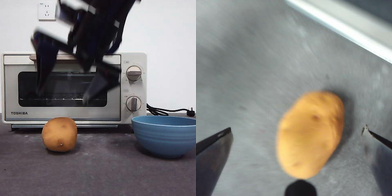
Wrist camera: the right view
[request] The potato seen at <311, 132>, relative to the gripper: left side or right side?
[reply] right
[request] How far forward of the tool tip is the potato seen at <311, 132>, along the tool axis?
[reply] 1.4in
